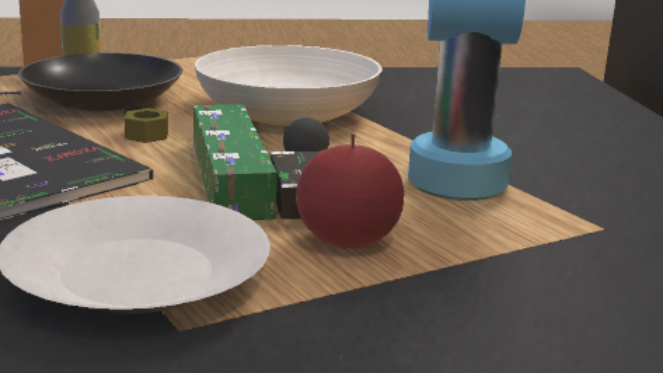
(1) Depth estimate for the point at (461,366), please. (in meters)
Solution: 0.495 meters.
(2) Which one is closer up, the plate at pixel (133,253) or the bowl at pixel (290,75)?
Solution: The plate.
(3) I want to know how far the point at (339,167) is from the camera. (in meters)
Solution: 0.598 meters.
